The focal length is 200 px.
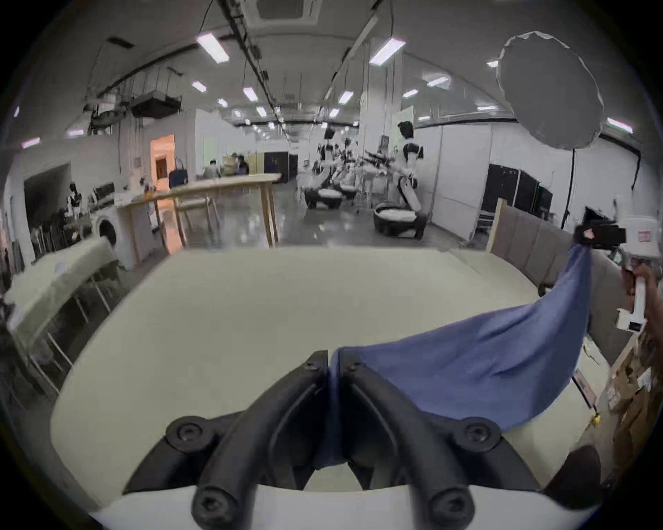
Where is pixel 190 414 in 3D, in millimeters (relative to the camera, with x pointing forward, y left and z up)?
(260, 291, -306)

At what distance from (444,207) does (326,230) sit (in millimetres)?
2028

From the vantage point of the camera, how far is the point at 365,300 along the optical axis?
63.9 centimetres

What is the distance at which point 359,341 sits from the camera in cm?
48.4

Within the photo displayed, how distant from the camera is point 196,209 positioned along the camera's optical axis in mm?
2306

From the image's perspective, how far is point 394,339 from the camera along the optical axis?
0.490 meters

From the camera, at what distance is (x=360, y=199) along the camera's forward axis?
4668mm

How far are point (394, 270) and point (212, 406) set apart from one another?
796mm

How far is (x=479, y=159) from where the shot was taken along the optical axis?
2.032m

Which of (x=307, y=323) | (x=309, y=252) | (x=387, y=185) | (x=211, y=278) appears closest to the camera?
(x=307, y=323)

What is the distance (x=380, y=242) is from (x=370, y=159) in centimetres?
117.6

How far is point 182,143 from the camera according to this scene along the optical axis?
173.23 inches

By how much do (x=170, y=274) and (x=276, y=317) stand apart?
610 mm

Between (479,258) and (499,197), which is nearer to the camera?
(479,258)

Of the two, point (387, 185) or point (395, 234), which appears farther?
point (387, 185)

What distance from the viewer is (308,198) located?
357.8 cm

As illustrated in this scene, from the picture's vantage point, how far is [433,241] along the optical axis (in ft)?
8.265

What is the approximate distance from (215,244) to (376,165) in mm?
2387

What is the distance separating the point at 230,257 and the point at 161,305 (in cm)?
41.0

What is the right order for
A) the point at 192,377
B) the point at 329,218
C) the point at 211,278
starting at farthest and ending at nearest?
the point at 329,218
the point at 211,278
the point at 192,377

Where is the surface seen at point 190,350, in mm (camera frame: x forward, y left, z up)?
(406, 372, -224)

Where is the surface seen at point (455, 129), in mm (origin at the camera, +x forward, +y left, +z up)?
(2260, -1965, 2165)

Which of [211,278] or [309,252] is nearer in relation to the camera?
[211,278]
